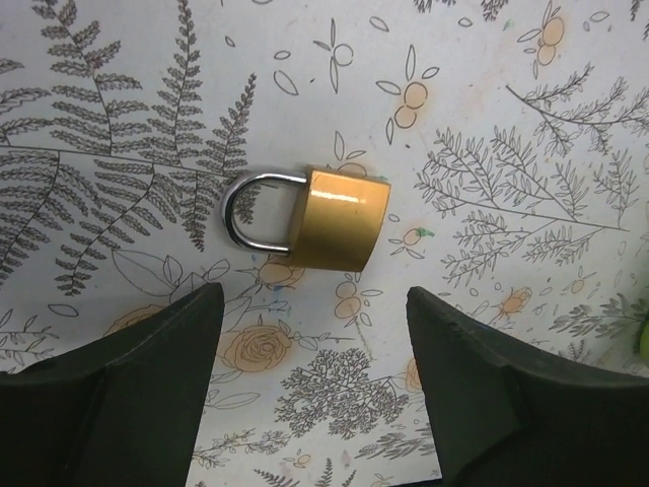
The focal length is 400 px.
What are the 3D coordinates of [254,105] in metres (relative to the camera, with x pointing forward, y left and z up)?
(0.124, 0.020, 0.044)

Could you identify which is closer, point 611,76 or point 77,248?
point 77,248

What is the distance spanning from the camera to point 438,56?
0.450 feet

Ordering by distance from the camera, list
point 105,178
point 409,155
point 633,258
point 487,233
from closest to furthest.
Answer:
point 105,178 → point 409,155 → point 487,233 → point 633,258

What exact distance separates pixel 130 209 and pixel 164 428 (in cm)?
6.7

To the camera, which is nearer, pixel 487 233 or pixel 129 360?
pixel 129 360

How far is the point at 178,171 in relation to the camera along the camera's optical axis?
0.13 m

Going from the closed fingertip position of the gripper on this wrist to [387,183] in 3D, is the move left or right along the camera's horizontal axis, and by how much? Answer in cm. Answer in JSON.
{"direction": "right", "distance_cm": 2.9}

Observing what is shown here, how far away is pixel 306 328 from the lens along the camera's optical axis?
175 mm

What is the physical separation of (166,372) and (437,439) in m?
0.08

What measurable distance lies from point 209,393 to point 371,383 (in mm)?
84

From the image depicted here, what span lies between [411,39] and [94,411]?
0.14 m

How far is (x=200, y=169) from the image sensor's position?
0.13m

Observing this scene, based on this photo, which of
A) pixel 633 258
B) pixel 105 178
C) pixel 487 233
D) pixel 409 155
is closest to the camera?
pixel 105 178

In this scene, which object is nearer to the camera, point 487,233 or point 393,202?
point 393,202

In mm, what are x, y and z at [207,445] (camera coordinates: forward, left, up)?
(188, 52, -95)

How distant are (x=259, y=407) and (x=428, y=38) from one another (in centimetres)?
16.9

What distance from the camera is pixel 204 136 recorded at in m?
0.12

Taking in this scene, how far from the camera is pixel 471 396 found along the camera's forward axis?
8.7 centimetres

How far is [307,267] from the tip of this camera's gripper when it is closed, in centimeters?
1.1

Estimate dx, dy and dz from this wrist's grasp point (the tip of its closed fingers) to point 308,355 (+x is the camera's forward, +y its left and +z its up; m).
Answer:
(0.034, 0.002, -0.032)

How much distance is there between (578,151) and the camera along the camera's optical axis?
18.2 centimetres

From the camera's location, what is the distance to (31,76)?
10.2 centimetres

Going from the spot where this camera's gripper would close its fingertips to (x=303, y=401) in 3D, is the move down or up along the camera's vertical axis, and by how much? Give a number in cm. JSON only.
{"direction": "down", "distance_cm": 5.8}

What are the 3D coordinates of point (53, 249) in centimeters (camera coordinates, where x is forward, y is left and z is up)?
(12.3, 8.3, -0.1)

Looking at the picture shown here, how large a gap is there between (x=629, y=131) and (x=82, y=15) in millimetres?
226

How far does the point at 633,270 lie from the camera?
24.6cm
